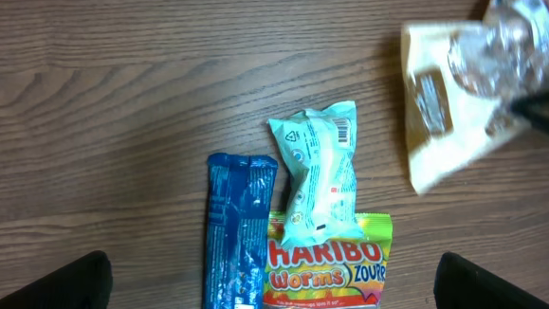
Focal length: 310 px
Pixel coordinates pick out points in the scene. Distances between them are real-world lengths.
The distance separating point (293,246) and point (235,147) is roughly 4 inches.
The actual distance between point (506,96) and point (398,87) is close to 4 inches.
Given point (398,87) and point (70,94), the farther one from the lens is point (398,87).
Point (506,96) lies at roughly 12 inches from the camera.
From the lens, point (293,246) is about 11 inches away.
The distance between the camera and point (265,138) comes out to 11 inches.
